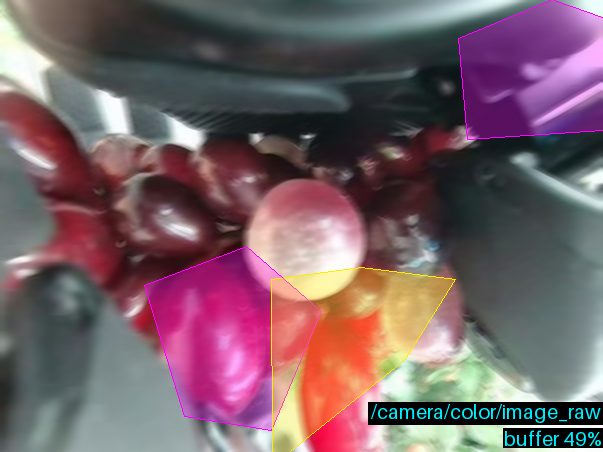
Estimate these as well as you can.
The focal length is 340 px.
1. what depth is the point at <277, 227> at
6.6 centimetres
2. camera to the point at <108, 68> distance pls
5.3 centimetres
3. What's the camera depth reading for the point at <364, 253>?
7.5 centimetres
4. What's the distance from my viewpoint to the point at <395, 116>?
7.4 centimetres
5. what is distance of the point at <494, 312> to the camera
7.2 centimetres
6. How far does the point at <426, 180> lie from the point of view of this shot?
7.6 centimetres
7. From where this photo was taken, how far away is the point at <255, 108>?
6.3 centimetres
